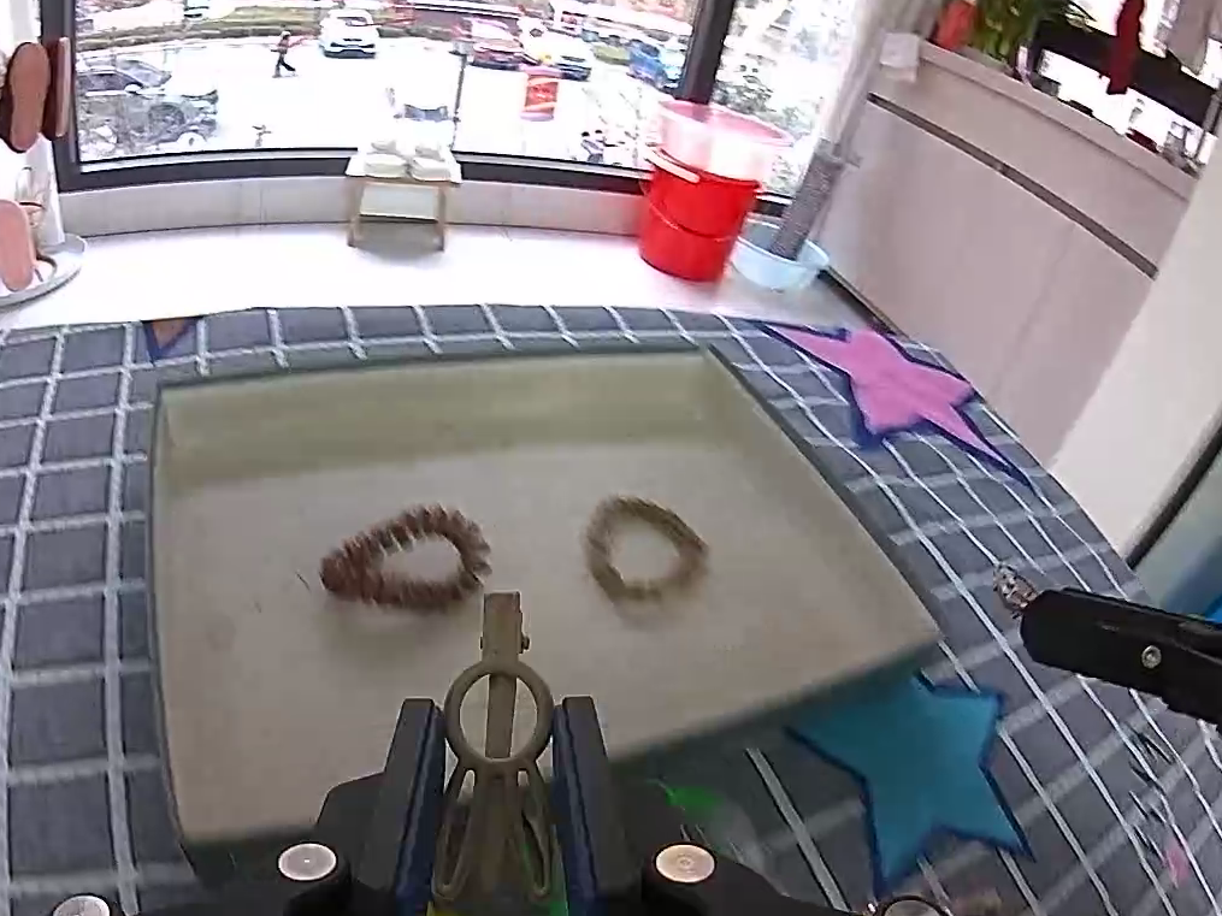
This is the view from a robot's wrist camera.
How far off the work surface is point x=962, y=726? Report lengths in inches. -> 0.0
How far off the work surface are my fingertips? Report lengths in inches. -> 4.0
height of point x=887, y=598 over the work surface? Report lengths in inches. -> 0.6
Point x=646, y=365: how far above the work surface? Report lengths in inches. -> 1.0
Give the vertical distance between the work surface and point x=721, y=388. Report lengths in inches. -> 0.8
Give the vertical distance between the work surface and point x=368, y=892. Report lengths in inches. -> 5.4
